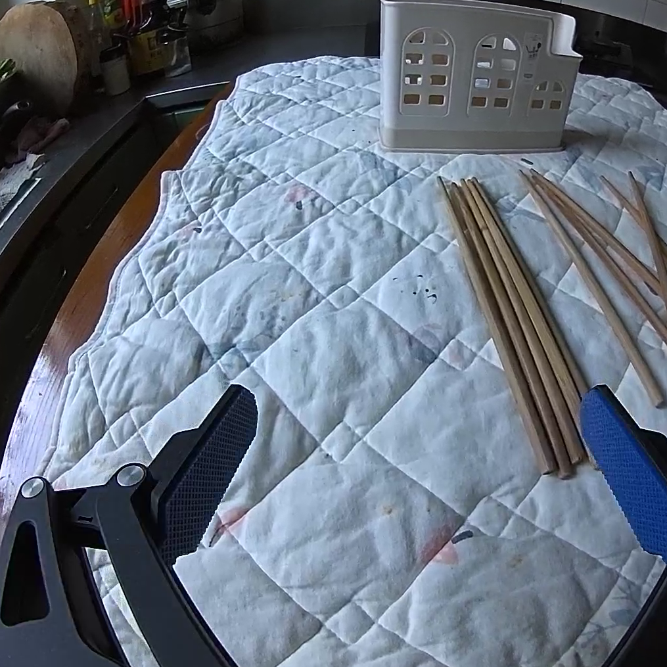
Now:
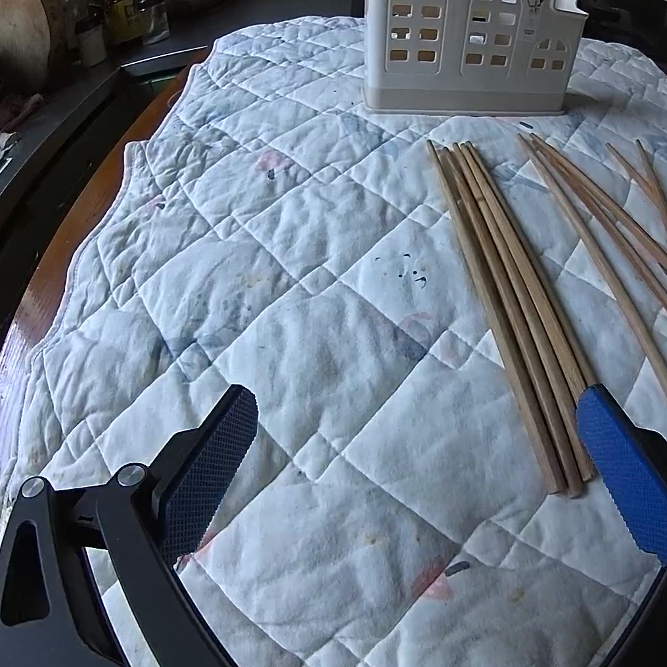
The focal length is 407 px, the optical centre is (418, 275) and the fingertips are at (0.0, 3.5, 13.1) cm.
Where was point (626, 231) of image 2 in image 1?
[615, 254]
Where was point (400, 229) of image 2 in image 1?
[414, 254]
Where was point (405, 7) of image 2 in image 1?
[417, 55]
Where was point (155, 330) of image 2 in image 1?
[197, 336]
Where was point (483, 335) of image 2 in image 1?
[486, 343]
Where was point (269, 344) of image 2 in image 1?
[301, 348]
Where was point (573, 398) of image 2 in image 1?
[563, 394]
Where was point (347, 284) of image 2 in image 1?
[368, 300]
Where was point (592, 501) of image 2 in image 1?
[581, 482]
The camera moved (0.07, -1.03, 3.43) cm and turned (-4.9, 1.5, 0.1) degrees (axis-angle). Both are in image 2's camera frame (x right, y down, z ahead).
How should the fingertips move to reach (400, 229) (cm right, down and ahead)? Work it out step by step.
Same point in image 1: (414, 254)
Lens distortion: small
With the camera's turn undone = (414, 254) rotated by (4.9, -1.5, -0.1) degrees = (403, 219)
Parallax in y = 219 - 229 = -10 px
Pixels from centre = 219 - 275 = -56 px
Depth = (focal length * move down - pixels from centre * move ahead) / parallax = (407 * (-1.03) - (-56) * 3.43) / (-10) = (-419.21 - (-192.08)) / (-10) = -227.13 / (-10) = 22.7 cm
Right of the camera = (x - centre x) * depth / focal length = (400 - 418) * 22.7 / 407 = -1.0 cm
Down from the camera = (y - centre y) * depth / focal length = (229 - 275) * 22.7 / 407 = -2.6 cm
From the fingertips = (right, down, depth) - fingertips = (-1.0, -2.6, 22.7) - (0.0, 3.5, 13.1) = (-1.0, -6.1, 9.6) cm
If I closed now, would that point be between the fingertips? no
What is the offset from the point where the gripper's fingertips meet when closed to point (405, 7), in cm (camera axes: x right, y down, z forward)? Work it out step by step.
Same point in image 1: (417, 55)
Lens distortion: too large to triangulate
Estimated depth ≈ 25.9 cm
Right of the camera ≈ -1.0 cm
Down from the camera ≈ -20.2 cm
From the fingertips = (right, down, depth) - fingertips = (-1.0, -20.2, 25.9) - (0.0, 3.5, 13.1) = (-1.0, -23.7, 12.8) cm
If I closed now, would that point be between the fingertips? no
